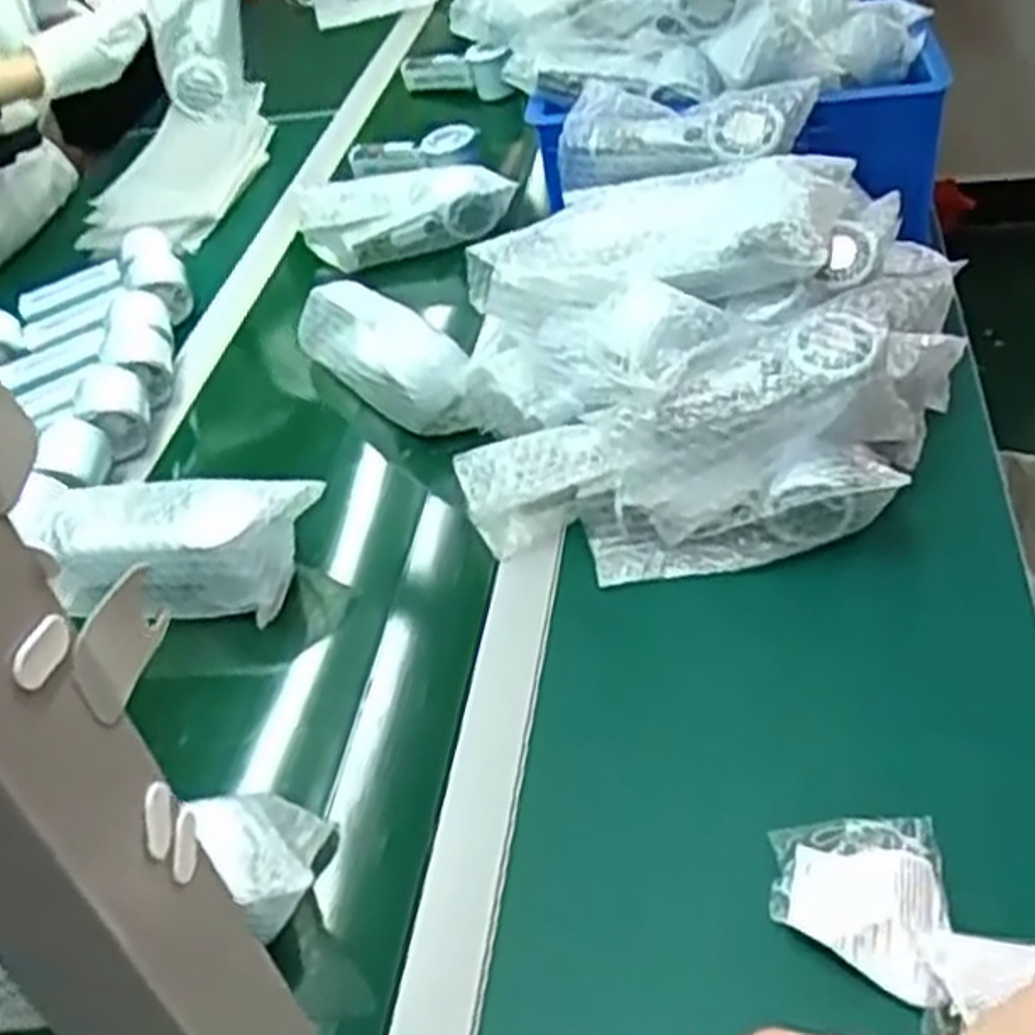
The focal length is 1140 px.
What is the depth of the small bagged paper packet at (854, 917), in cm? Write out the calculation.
Opposite edges: (918, 817), (918, 1009)
Actual span ≈ 9.4 cm
Span in the image = 1009 − 817 = 192 px
Depth = focal length × actual span ÷ span in the image = 1140 × 9.4 ÷ 192 = 55.8 cm
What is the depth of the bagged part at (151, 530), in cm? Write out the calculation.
Opposite edges: (17, 534), (295, 541)
Actual span ≈ 19.1 cm
Span in the image = √((295 − 17)² + (541 − 534)²) = 278 px
Depth = focal length × actual span ÷ span in the image = 1140 × 19.1 ÷ 278 = 78.3 cm
